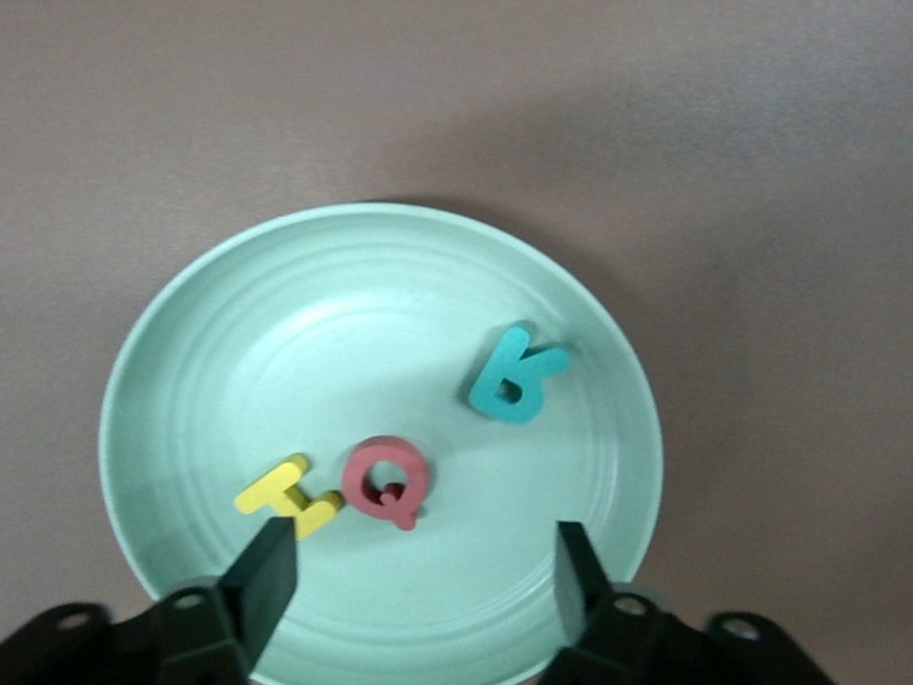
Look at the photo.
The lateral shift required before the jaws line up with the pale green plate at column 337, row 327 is 3.5 cm to the left.
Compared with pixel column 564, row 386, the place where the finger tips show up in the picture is lower.
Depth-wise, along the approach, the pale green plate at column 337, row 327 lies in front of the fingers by 4.6 cm.
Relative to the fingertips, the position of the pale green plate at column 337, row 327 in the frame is higher.
